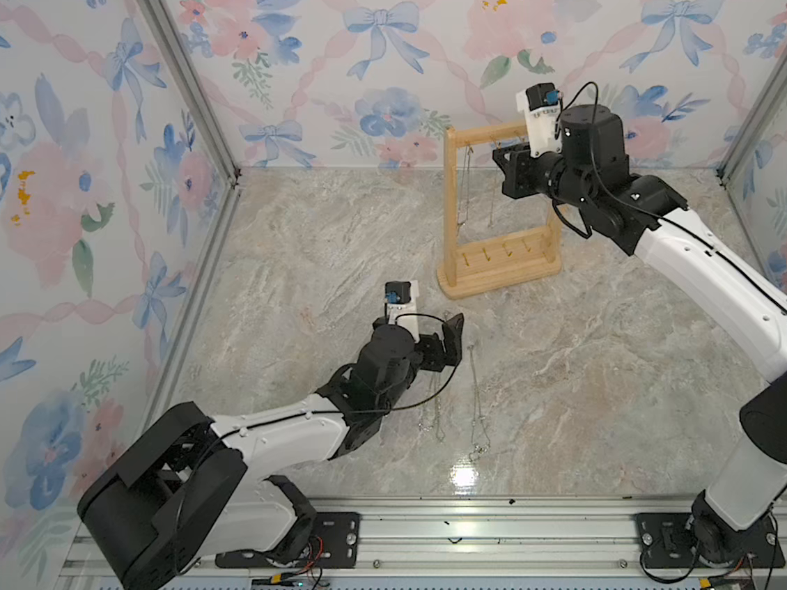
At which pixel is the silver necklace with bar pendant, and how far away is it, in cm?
(469, 235), 111.4 cm
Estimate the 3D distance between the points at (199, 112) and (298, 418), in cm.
78.1
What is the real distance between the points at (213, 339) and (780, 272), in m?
1.139
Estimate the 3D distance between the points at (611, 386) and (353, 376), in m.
0.477
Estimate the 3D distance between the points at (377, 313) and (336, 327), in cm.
8.0
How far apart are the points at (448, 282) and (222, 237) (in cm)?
51.5
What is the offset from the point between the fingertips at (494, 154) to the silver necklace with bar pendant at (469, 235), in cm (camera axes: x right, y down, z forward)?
-2.6, 12.7, 33.2
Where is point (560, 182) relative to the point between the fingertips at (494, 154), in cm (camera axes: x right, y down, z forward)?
7.1, 5.2, -13.4
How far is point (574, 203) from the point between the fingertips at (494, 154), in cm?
18.3
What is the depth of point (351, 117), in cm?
115.7
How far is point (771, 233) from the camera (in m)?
1.105
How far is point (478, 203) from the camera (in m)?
1.175
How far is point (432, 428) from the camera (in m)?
0.863
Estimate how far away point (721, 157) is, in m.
1.243
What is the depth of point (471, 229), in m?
1.129
